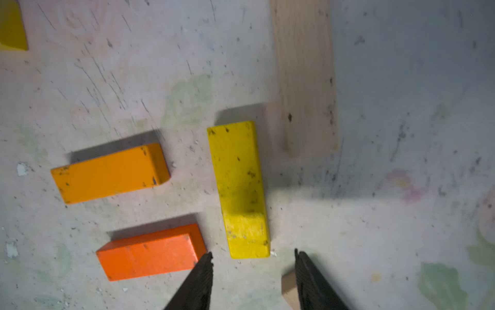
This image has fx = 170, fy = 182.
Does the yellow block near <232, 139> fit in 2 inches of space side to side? Yes
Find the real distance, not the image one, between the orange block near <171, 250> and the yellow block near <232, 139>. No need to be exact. 4 inches
